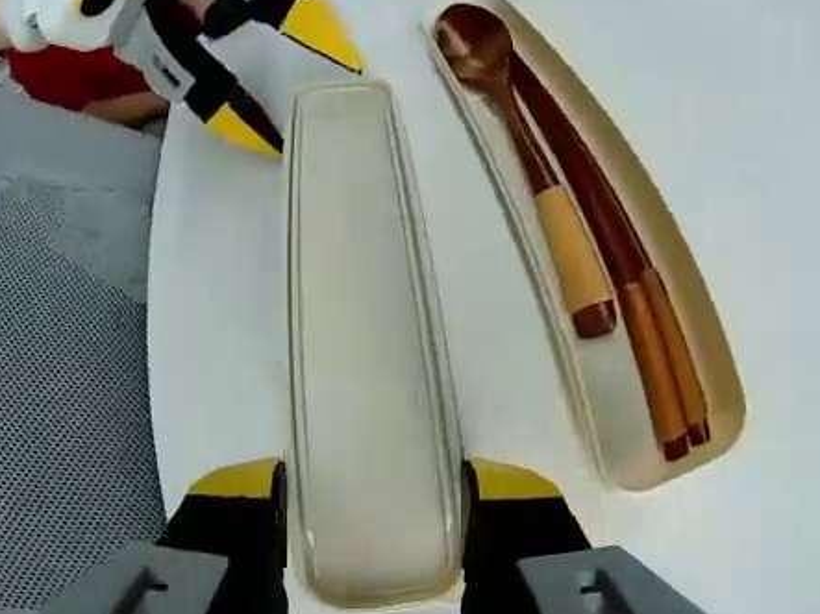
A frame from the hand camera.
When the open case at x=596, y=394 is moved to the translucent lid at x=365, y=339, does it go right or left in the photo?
Left.
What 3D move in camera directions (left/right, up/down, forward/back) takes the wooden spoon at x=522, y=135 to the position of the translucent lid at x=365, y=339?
0.064 metres left / 0.081 metres down / 0.001 metres forward.
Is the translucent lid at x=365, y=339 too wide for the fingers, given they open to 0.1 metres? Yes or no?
No.
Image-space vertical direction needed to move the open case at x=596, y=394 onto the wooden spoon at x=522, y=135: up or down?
Up.
